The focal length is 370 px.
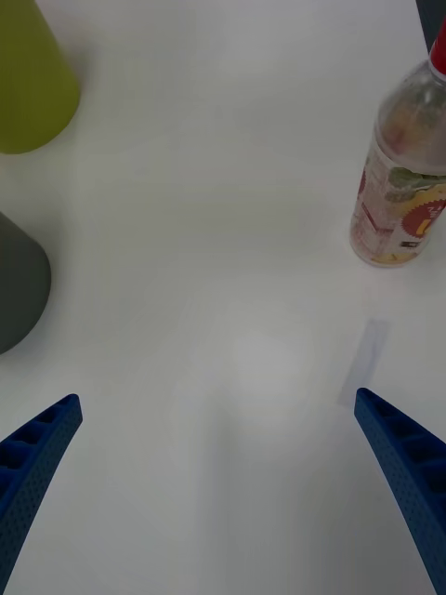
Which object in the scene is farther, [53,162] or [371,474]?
[53,162]

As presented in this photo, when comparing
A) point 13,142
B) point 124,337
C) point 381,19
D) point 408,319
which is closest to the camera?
point 408,319

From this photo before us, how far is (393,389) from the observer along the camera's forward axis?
307 mm

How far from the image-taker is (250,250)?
373 millimetres

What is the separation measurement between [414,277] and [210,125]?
0.934ft

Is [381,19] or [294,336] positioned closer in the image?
[294,336]

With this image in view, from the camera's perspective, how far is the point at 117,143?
45.4 centimetres

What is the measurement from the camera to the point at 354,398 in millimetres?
312

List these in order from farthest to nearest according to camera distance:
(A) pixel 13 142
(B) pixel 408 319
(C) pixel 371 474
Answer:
(A) pixel 13 142, (B) pixel 408 319, (C) pixel 371 474

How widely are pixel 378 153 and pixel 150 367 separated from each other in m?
0.27

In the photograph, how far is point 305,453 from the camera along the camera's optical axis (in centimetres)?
30.7

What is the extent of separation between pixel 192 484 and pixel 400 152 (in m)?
0.30

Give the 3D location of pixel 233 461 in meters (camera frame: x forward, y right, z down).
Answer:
(0.317, 0.010, 0.141)

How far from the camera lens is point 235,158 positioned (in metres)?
0.41

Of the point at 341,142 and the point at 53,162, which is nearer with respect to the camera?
the point at 341,142

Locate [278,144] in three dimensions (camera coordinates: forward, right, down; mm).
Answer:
(404, 63, -172)

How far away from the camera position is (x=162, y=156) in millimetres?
433

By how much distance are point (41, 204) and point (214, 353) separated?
29.5 cm

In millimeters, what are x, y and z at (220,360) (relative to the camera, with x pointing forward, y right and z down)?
(346, -1, 58)

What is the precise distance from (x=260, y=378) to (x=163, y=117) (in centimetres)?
33.8

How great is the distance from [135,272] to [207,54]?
1.003ft

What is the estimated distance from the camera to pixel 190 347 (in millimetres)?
356

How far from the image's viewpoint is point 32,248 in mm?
398
